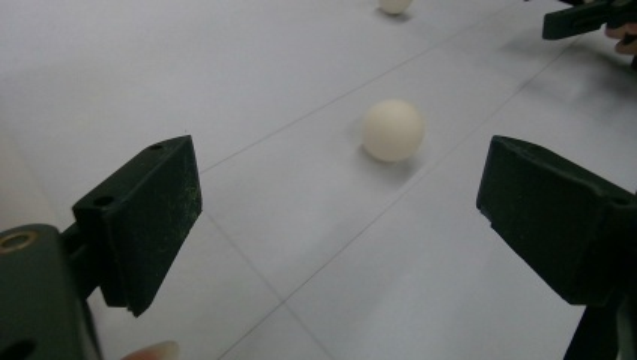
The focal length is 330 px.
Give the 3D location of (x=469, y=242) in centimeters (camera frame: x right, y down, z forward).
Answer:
(8.8, 3.6, 18.7)

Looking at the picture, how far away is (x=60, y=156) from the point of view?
190 mm

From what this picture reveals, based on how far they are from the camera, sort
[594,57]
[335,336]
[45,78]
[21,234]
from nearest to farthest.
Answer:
[21,234] → [335,336] → [45,78] → [594,57]

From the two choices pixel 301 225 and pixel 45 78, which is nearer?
pixel 301 225

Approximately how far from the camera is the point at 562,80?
0.322m

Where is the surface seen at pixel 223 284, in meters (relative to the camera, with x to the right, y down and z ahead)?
(-0.045, 0.051, 0.156)

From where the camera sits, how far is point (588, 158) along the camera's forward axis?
24.8 centimetres

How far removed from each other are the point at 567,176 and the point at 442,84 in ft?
0.793

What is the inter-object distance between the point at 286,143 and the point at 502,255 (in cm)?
14.8

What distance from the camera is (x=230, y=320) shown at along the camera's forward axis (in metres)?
0.147

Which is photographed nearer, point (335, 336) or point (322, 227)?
point (335, 336)

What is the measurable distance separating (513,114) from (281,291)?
24.2cm

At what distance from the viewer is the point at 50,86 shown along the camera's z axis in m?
0.227

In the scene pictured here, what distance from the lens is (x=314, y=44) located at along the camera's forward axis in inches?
12.08

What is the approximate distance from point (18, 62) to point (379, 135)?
26.8 centimetres

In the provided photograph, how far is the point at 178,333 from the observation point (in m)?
0.141

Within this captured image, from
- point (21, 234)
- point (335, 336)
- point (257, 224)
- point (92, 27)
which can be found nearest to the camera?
point (21, 234)

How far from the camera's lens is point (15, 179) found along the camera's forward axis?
177 mm

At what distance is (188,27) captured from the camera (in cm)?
29.9

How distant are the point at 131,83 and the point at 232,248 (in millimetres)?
159

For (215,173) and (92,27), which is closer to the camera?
(215,173)

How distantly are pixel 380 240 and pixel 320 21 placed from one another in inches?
10.03

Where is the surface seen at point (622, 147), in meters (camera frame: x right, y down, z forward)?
(0.248, -0.026, 0.261)
